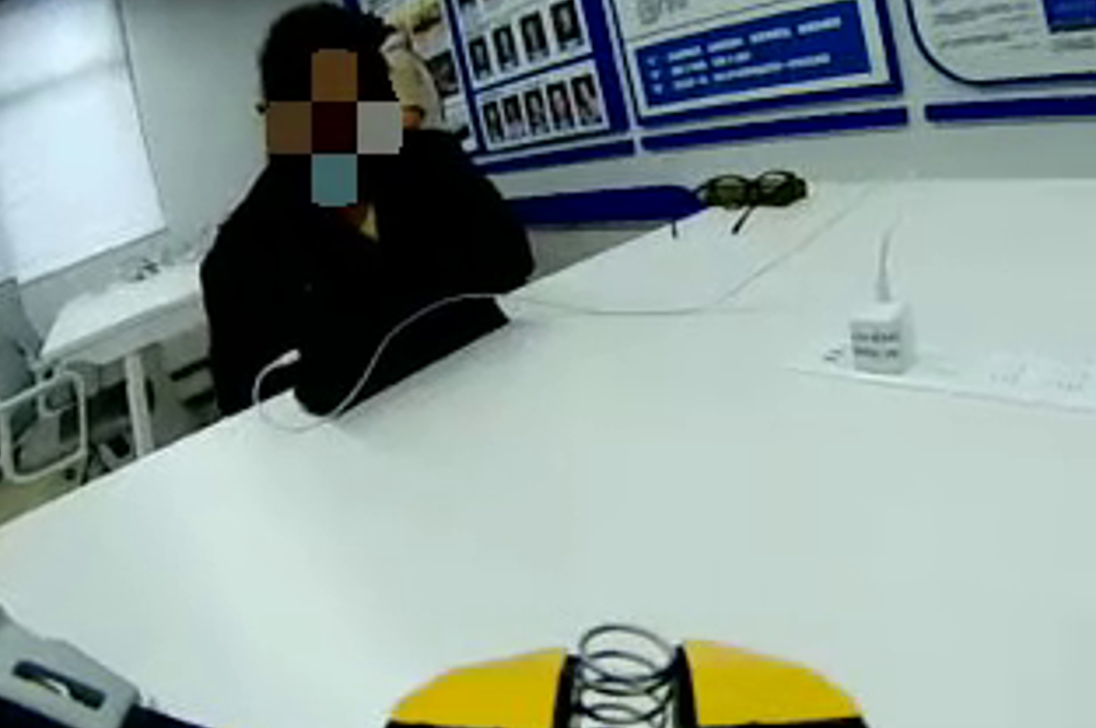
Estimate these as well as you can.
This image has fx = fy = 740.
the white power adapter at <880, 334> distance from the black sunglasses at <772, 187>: 621 mm
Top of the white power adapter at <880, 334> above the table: 42 mm
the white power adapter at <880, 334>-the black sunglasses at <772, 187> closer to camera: the white power adapter
